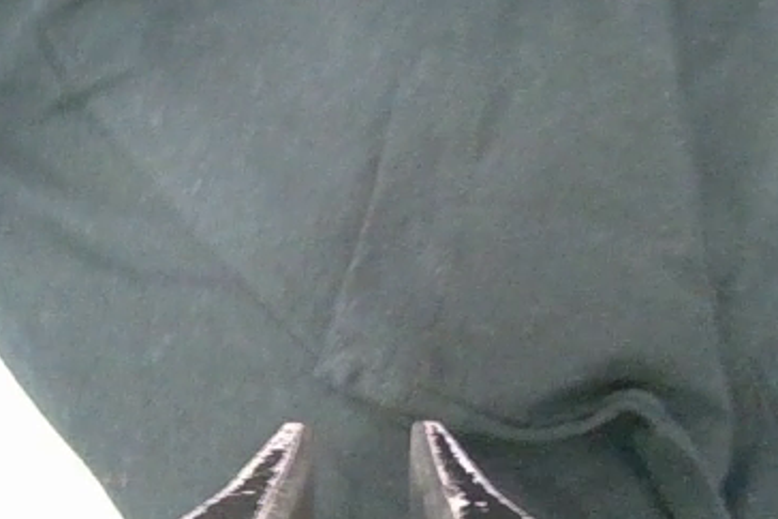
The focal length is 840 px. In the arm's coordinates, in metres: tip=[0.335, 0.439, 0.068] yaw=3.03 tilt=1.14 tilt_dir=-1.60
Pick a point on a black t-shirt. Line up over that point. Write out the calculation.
Black t-shirt: at (514, 131)
Where the gripper would land: (396, 469)
Error right in the image ≈ 0.029 m
Error up in the image ≈ 0.079 m
Image right, in the arm's axes = (cos(yaw), sin(yaw)) = (cos(3.03), sin(3.03)) = (-0.994, 0.111)
Image up, in the arm's axes = (-sin(yaw), cos(yaw)) = (-0.111, -0.994)
Move = error right * image right + error up * image up = 0.029 * (-0.994, 0.111) + 0.079 * (-0.111, -0.994) = (-0.038, -0.075) m
Target = tip + move = (0.335, 0.439) + (-0.038, -0.075) = (0.297, 0.364) m
Length of the move = sqrt((-0.038)^2 + (-0.075)^2) = 0.084 m
Lined up already (within 0.02 m)? 0.084 >= 0.02, so no
